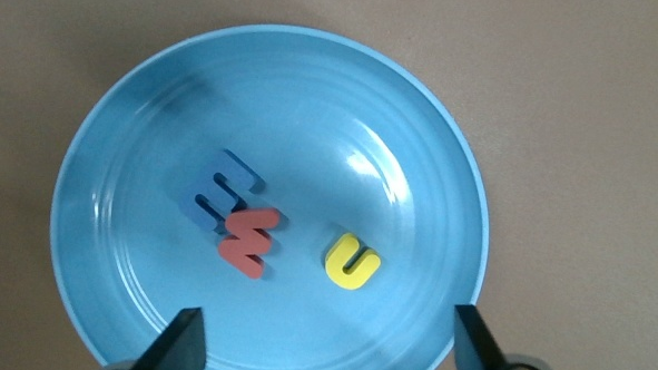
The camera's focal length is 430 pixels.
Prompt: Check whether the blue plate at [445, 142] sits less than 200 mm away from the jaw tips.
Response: Yes

